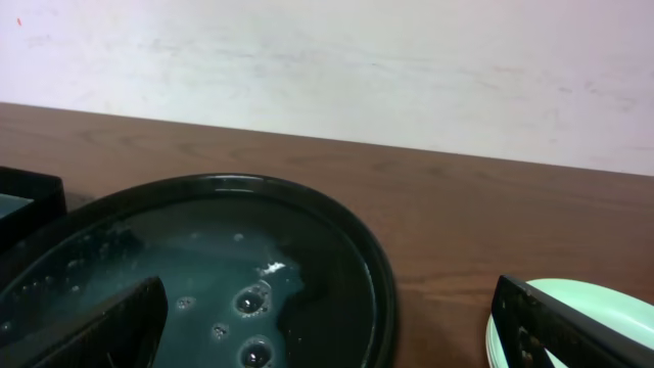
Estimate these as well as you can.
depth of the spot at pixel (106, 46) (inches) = 23.7
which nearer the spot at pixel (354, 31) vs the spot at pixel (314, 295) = spot at pixel (314, 295)
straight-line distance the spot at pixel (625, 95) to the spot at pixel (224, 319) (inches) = 25.1
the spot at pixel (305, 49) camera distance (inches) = 21.5
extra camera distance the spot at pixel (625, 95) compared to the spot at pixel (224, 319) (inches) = 8.7
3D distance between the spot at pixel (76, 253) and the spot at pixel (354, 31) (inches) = 18.5
